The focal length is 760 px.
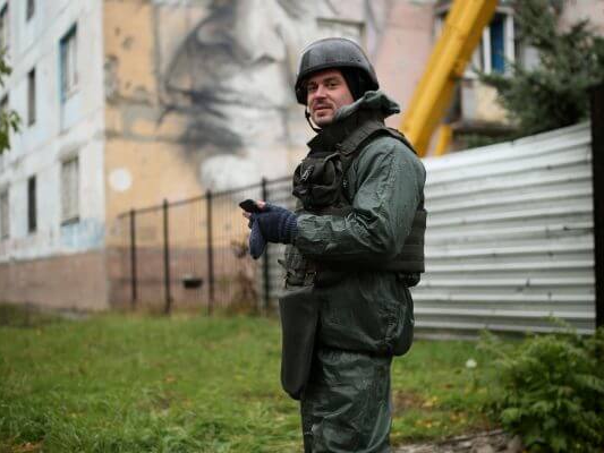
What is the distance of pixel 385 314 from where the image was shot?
2.59 meters

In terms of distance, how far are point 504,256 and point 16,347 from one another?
5.28 m

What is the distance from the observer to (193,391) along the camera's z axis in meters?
5.82

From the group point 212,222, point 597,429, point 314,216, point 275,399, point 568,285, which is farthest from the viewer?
point 212,222

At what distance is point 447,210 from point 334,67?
224 inches

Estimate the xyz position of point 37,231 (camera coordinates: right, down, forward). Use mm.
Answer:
(-6513, 126, 18673)

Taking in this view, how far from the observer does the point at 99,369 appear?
6.65m

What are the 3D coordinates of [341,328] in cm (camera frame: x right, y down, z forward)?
(13, 35, 257)

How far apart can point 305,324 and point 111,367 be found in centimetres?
462

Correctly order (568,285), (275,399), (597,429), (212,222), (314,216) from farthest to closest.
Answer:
(212,222) → (568,285) → (275,399) → (597,429) → (314,216)

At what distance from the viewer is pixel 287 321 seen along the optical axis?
2607 millimetres

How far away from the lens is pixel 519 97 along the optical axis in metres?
10.0

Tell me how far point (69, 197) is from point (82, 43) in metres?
3.44

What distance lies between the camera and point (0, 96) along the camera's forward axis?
72.3 ft

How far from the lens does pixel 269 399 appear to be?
5644 millimetres

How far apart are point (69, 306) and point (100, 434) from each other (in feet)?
41.7

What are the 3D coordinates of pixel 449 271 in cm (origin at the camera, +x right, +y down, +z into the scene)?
(158, 48, 811)

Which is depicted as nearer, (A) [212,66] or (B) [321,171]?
(B) [321,171]

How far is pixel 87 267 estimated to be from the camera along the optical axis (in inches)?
609

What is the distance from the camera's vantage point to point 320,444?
2537mm

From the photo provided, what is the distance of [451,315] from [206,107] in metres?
8.98

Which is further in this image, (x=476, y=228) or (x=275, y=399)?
(x=476, y=228)

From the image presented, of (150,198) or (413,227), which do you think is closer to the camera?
(413,227)
